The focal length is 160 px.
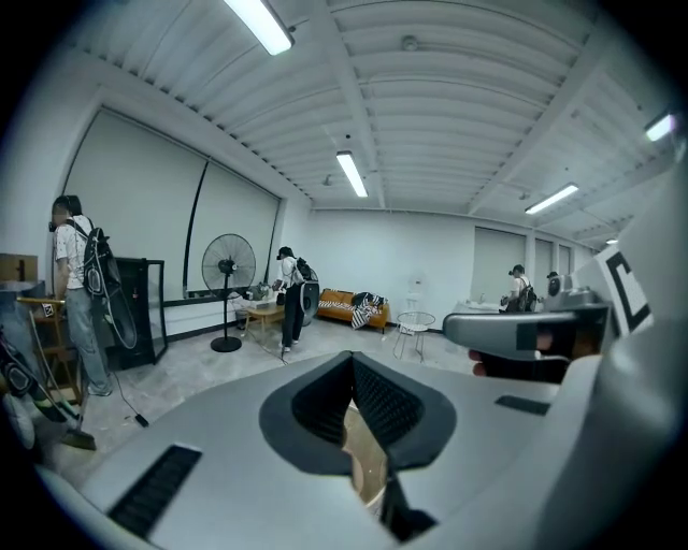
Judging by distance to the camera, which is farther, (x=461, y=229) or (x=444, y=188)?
(x=461, y=229)

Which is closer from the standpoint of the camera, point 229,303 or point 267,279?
point 229,303

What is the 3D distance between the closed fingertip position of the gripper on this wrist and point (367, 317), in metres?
3.106

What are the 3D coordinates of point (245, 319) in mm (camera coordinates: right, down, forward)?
(-1779, 785, 2533)

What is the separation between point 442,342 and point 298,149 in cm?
420.0

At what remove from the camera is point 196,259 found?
1.844m

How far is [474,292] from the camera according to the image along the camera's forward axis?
9.955 feet

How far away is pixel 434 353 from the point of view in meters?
2.275

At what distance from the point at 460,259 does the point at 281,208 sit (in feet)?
13.504

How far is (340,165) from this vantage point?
7.988ft

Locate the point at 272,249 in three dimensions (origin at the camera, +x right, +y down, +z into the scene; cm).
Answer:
(-162.6, -55.7, 334.5)

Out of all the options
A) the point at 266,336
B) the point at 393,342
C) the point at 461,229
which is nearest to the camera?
the point at 266,336

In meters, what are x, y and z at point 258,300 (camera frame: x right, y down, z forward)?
(-1.622, 0.463, 2.749)

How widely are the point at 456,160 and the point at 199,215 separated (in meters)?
3.743

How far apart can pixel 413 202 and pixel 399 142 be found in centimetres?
182.3

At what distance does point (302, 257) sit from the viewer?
162.57 inches

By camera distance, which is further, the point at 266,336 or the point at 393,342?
the point at 393,342

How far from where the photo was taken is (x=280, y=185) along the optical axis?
2.905m

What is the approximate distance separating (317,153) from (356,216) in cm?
190.0

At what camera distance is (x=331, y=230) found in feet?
13.231

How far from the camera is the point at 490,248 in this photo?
2.967 metres

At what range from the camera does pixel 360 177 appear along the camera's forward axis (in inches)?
84.42

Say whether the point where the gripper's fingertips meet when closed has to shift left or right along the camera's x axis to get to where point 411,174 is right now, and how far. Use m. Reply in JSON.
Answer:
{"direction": "right", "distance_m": 1.068}

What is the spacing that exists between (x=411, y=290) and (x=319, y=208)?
3000 millimetres

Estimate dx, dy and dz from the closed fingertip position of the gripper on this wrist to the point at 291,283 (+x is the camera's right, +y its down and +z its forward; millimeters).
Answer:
(-719, 50, 1925)

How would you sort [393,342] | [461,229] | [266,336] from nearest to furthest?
[266,336]
[393,342]
[461,229]

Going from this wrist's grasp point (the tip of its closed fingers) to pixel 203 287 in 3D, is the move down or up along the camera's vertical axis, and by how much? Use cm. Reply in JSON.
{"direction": "down", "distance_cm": 13.3}
